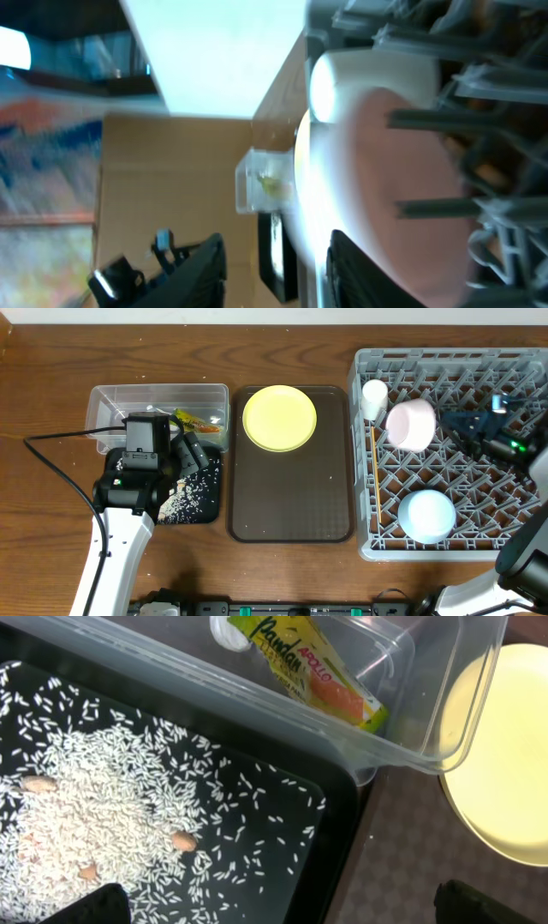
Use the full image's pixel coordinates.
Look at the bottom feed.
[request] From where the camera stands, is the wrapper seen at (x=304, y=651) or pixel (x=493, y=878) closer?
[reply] Closer: the wrapper seen at (x=304, y=651)
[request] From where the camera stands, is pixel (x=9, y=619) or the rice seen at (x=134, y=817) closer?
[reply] Closer: pixel (x=9, y=619)
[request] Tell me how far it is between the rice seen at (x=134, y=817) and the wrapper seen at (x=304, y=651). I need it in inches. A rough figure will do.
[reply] Roughly 7 inches in a straight line.
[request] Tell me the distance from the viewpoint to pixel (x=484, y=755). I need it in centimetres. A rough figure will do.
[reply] Somewhere near 30 centimetres.
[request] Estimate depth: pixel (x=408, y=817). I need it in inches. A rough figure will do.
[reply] Pixel (x=408, y=817) sits about 11 inches away.
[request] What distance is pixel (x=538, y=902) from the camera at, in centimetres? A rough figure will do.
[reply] Its depth is about 30 centimetres.
